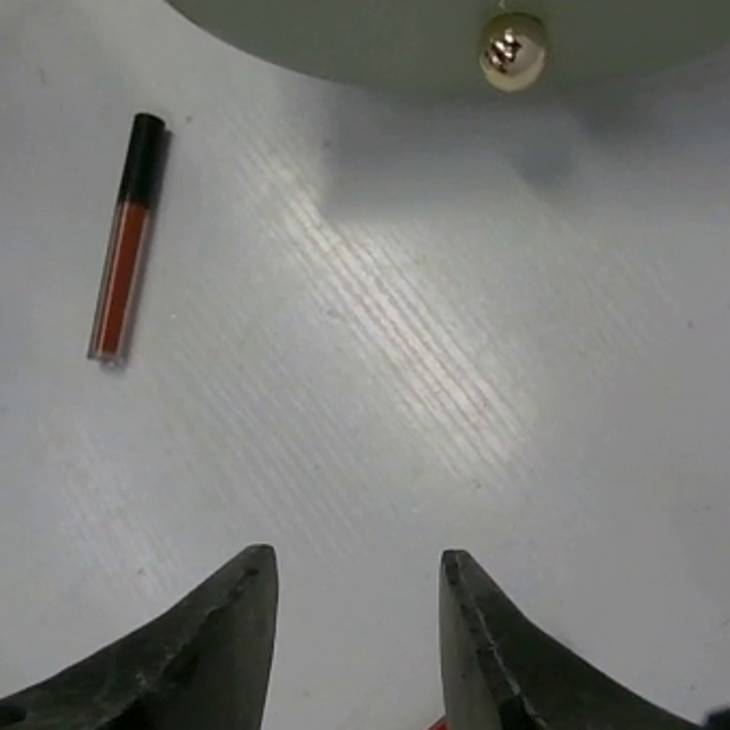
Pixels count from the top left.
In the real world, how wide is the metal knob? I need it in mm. About 20 millimetres, judging by the image.
